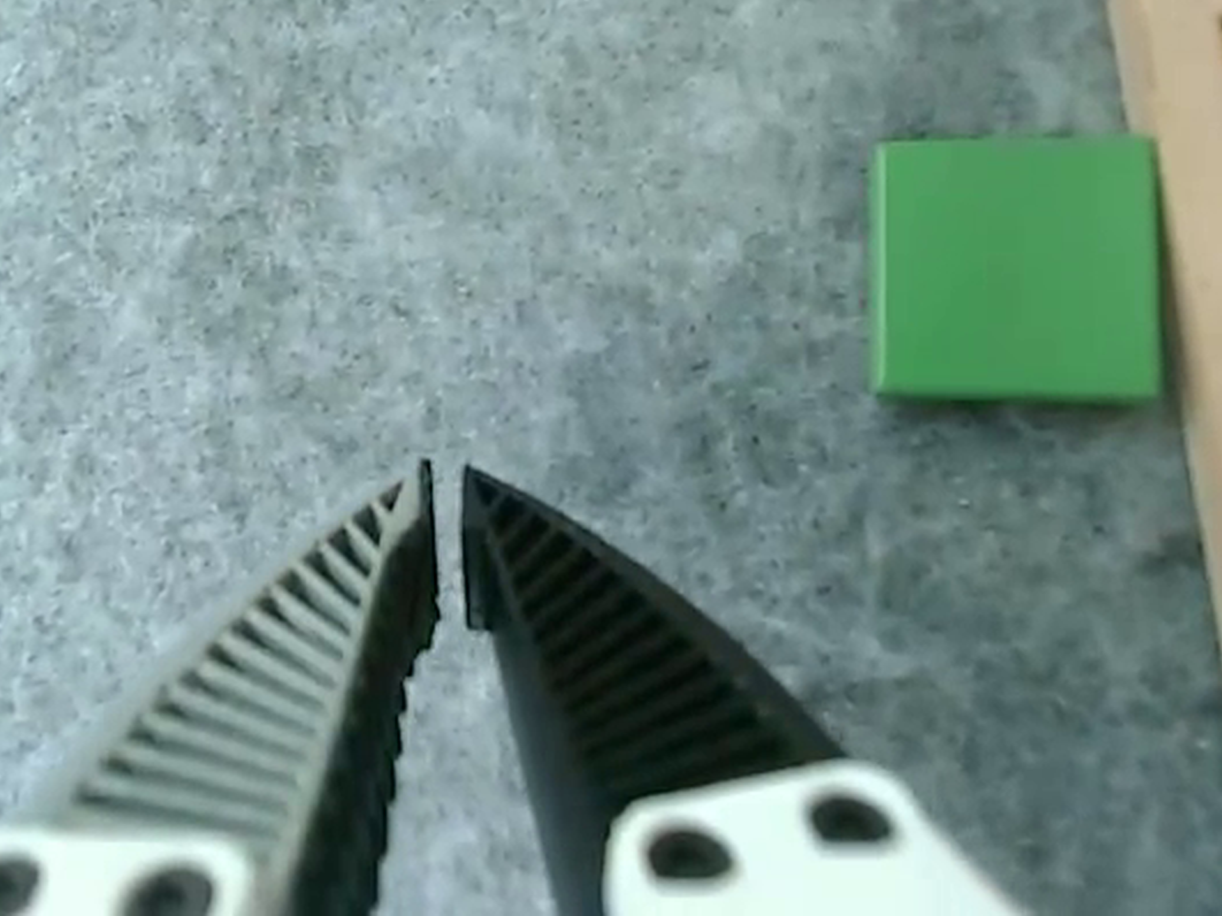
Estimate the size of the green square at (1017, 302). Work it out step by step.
Physical span ≈ 3.3 cm
Edge pixels: (1017, 139), (1017, 399)
Span in pixels = 399 − 139 = 260 px
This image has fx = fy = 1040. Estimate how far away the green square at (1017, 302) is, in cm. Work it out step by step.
Distance = focal length × physical span ÷ span in pixels = 1040 × 3.3 ÷ 260 = 13.2 cm
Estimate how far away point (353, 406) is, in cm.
15.5
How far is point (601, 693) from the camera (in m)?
0.093
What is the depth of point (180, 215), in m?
0.164
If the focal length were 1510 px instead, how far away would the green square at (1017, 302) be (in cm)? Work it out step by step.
Distance = focal length × physical span ÷ span in pixels = 1510 × 3.3 ÷ 260 = 19.2 cm
